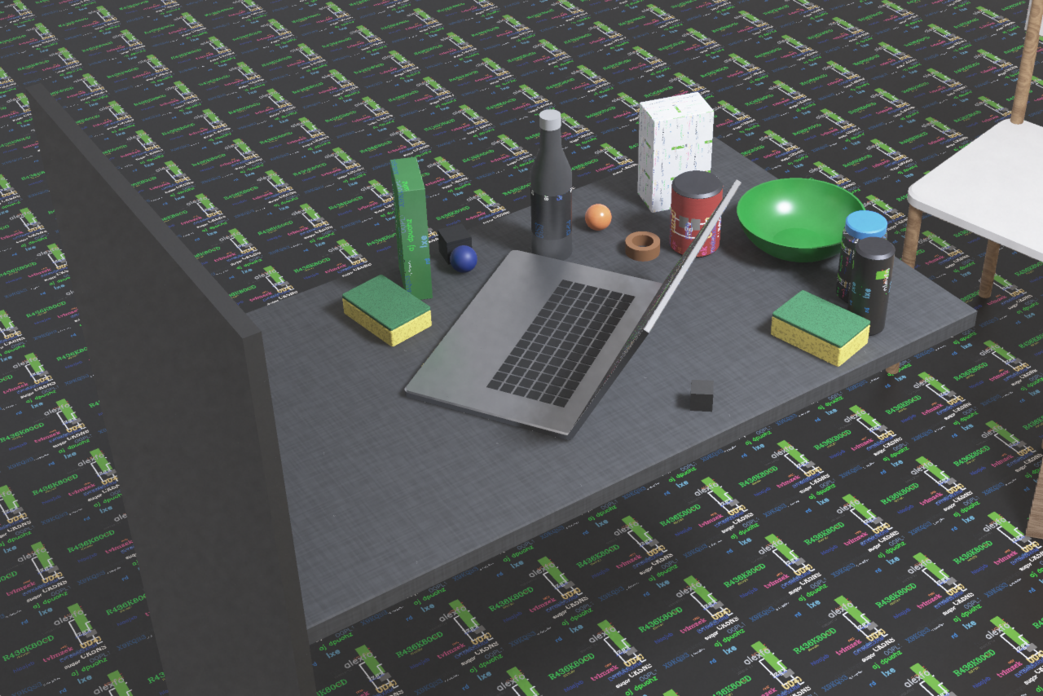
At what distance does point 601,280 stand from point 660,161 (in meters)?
0.231

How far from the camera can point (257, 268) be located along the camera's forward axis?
3.934 metres

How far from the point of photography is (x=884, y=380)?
3.541m

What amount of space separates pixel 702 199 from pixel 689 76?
239.3 cm

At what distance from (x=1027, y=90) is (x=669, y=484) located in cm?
113.4

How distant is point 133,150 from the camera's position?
4390 millimetres

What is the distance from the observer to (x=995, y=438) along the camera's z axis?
3.380m

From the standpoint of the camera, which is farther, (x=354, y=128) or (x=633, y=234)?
(x=354, y=128)

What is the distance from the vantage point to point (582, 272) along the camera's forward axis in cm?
235.2

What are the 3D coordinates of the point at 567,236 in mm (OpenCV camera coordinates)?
(67, -163, 2379)

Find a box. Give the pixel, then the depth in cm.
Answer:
(411, 226), 225.0 cm

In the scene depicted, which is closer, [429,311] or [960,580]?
[429,311]

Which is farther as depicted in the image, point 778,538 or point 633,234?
point 778,538

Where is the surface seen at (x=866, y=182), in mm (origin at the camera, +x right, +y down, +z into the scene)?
(886, -426, 4177)

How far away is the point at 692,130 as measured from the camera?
242.5 cm

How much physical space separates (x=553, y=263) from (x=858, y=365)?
0.470m

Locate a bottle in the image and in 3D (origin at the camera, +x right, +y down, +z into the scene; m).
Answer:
(551,192), at (0.042, -0.221, 2.320)

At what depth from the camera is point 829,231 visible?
243.0cm

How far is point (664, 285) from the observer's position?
7.157 feet
